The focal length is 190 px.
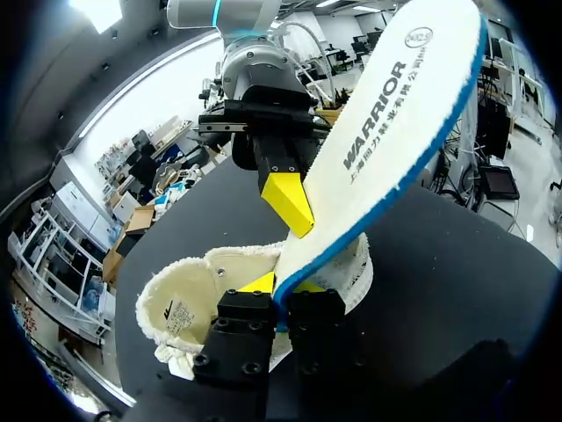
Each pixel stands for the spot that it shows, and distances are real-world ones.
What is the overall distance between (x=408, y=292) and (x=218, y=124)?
9.01 inches

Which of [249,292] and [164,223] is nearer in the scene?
[249,292]

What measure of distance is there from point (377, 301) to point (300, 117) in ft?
0.607

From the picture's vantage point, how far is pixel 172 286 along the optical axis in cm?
10.2

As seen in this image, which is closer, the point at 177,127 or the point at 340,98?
the point at 340,98

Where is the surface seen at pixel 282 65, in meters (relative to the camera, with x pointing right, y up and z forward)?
(-0.001, 0.173, 0.181)

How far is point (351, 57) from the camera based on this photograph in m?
4.491

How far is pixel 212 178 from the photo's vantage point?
50.5cm

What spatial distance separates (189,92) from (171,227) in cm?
416.3

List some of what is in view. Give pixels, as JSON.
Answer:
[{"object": "white insole", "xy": [395, 131]}]

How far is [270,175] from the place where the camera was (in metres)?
0.114

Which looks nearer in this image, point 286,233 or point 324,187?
point 324,187

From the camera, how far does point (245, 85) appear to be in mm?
140

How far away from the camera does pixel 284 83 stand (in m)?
0.150

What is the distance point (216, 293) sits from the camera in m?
0.139

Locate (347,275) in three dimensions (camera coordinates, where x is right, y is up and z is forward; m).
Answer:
(0.051, -0.055, 0.133)

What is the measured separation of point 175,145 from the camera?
133.60 inches

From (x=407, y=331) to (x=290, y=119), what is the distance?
0.711ft
